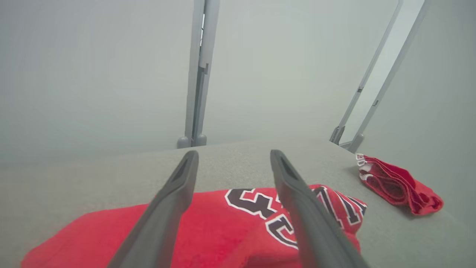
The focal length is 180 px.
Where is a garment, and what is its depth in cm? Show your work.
Location: (387, 179)
Opposite edges: (385, 199), (407, 170)
Span in the image = √((407 − 385)² + (199 − 170)²) = 36 px
True span ≈ 6.9 cm
Distance from the camera = focal length × true span / span in the image = 180 × 6.9 / 36 = 34.5 cm
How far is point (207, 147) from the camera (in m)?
0.416
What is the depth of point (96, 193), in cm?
24.2
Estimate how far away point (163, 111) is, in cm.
59.1
